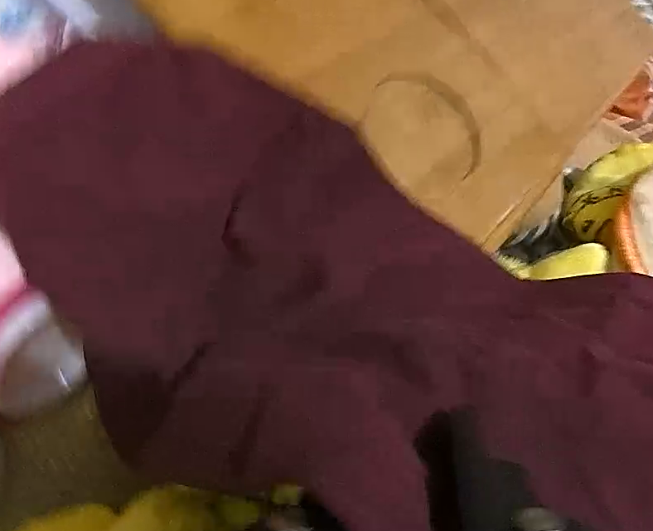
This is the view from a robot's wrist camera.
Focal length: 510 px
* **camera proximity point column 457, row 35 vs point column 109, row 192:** point column 109, row 192
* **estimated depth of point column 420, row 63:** 260 millimetres
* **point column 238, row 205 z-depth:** 175 millimetres
